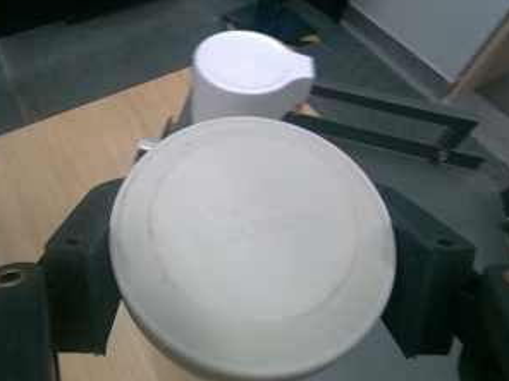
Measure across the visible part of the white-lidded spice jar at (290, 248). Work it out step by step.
Real size ≈ 5.7 cm
Edges: (110, 248), (394, 248)
Size in pixels = 394 - 110 = 284 px
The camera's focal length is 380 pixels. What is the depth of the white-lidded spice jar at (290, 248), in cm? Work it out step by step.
Distance from the camera = focal length * real size / size in pixels = 380 * 5.7 / 284 = 7.6 cm
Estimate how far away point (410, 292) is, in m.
0.075
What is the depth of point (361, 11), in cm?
172.7
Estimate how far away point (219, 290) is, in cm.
7.0
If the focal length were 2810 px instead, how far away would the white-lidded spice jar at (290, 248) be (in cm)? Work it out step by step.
Distance from the camera = focal length * real size / size in pixels = 2810 * 5.7 / 284 = 56.4 cm
